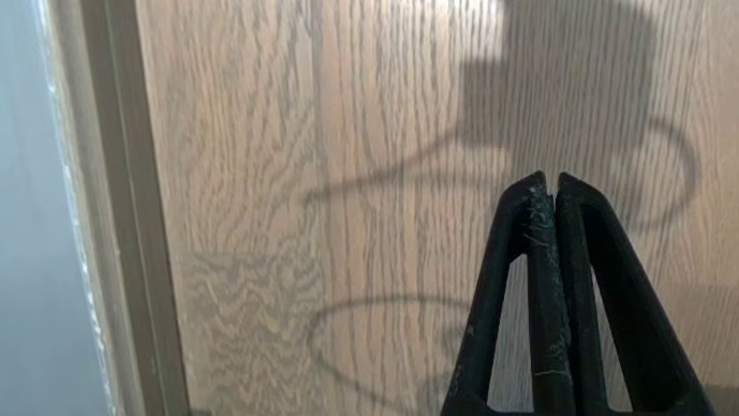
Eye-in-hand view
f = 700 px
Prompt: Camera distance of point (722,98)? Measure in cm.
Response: Approximately 44 cm

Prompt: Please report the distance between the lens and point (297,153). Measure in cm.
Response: Approximately 51 cm

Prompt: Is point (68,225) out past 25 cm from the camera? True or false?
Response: True

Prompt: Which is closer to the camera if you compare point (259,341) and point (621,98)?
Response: Point (621,98)

